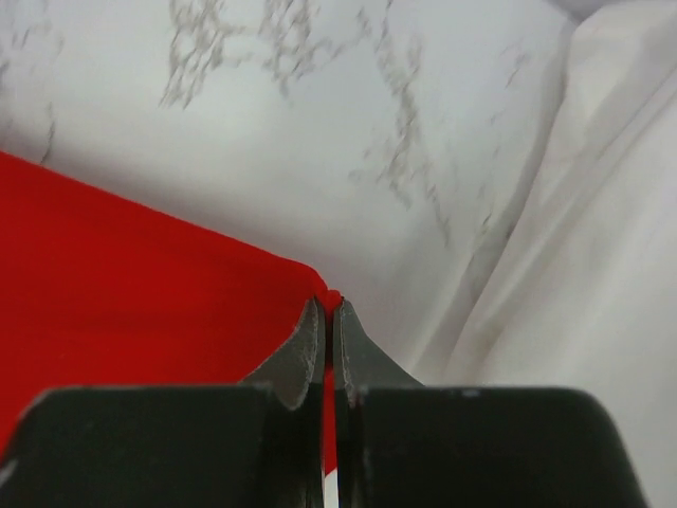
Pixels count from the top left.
Camera distance of the spot at pixel column 522, row 222? Roughly is fine. Use a full sentence.
Answer:
The distance between the lens and the spot at pixel column 522, row 222 is 19 centimeters.
Range to the spot at pixel column 561, row 120? Roughly is fine. Use a full sentence.
Answer:
In this image, the depth of the spot at pixel column 561, row 120 is roughly 19 centimeters.
For the spot at pixel column 317, row 481 and the spot at pixel column 352, row 195, whose distance to the camera is larger? Use a full sentence.
Answer:
Of the two, the spot at pixel column 317, row 481 and the spot at pixel column 352, row 195, the farther is the spot at pixel column 352, row 195.
Between the spot at pixel column 380, row 327 and the spot at pixel column 71, row 91, how far is it? Roughly is fine. Use a full sentence.
Answer:
A string stretched from the spot at pixel column 71, row 91 to the spot at pixel column 380, row 327 would measure 17 centimeters.
Compute the depth of the spot at pixel column 71, row 91 in camera coordinates. Roughly is fine. Use a full sentence.
Answer:
The camera is separated from the spot at pixel column 71, row 91 by 17 centimeters.
Can you tell if the spot at pixel column 380, row 327 is more than 40 centimeters away from the camera?
Answer:
no
